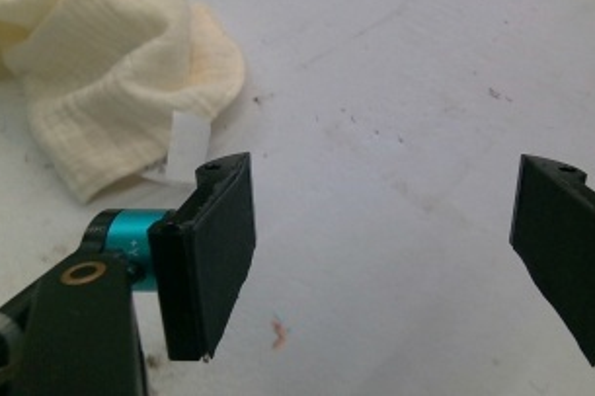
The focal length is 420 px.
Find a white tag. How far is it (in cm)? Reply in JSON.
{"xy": [172, 170], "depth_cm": 19.8}
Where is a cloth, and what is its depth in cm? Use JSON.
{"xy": [118, 55], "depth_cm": 21.5}
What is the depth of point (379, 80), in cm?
26.8
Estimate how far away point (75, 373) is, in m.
0.047
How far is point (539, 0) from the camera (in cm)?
34.2
